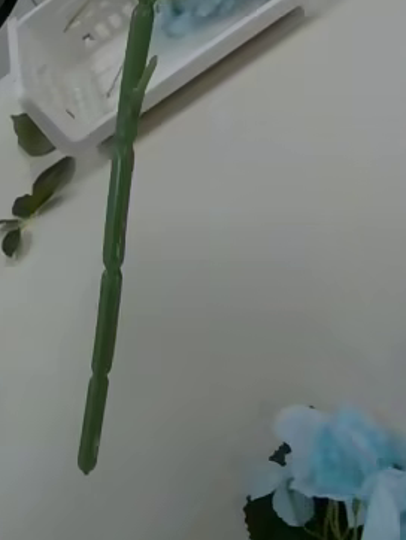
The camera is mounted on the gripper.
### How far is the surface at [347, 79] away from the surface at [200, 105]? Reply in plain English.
roughly 0.176 m

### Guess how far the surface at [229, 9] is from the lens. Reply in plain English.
Roughly 0.732 m.

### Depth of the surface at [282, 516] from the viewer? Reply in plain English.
0.339 m.

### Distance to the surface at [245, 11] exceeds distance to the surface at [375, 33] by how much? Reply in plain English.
The surface at [245, 11] is 0.127 m farther back.

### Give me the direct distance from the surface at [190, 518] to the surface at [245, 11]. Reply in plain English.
It comes to 0.584 m.

